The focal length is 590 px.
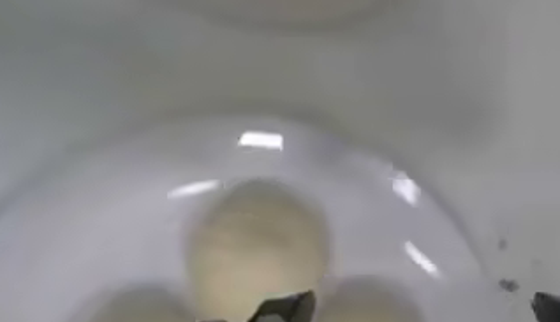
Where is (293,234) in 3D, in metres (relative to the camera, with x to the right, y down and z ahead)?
(0.009, 0.045, 0.362)

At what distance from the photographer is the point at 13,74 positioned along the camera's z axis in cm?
37.8

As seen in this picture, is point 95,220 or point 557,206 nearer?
point 95,220

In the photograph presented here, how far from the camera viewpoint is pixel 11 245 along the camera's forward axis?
320 mm

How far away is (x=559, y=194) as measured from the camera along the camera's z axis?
1.378 feet

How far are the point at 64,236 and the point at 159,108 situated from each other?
0.099 meters

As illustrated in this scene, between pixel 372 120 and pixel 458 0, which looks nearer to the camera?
pixel 372 120

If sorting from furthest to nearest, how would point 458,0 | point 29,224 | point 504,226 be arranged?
point 458,0 > point 504,226 > point 29,224

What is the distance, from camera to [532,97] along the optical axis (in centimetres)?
44.9

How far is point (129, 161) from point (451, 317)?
0.216 meters

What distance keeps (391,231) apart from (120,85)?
0.630 feet

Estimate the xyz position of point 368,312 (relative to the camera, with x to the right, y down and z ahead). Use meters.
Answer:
(0.055, 0.093, 0.356)

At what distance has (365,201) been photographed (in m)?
0.375

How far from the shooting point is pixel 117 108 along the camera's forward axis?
0.382 m

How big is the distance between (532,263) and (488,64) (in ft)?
0.538

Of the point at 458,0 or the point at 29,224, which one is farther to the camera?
the point at 458,0

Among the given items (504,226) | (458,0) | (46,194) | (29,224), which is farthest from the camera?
(458,0)

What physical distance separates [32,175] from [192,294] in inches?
4.39

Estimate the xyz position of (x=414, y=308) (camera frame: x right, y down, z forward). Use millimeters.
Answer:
(85, 94, 360)

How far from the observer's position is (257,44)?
0.417 m

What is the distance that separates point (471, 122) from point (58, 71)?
0.279m

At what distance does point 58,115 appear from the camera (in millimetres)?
374

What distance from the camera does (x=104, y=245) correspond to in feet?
1.101
